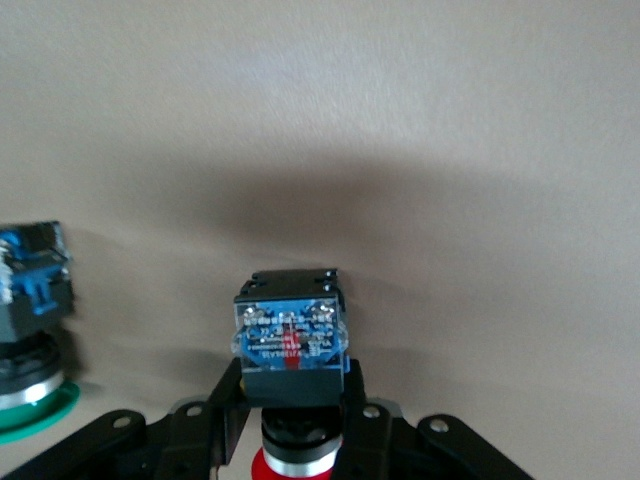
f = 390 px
Out of the red button seen at (291, 345) and the spot at pixel (543, 430), closest to the camera is the red button seen at (291, 345).
The photo places the spot at pixel (332, 214) at a depth of 5.7 inches.
The spot at pixel (620, 361) appears at a camera distance of 6.0 inches.
The spot at pixel (78, 222) sits 5.9 inches from the camera.
In camera coordinates, the spot at pixel (425, 179) has a depth of 5.5 inches.
As far as I can tell, the spot at pixel (531, 378) is 6.1 inches from the camera.
Seen from the camera, the spot at pixel (250, 245) lies at a depth of 5.9 inches.
As the crow flies, the red button seen at (291, 345) to the spot at pixel (78, 222) is 3.9 inches.
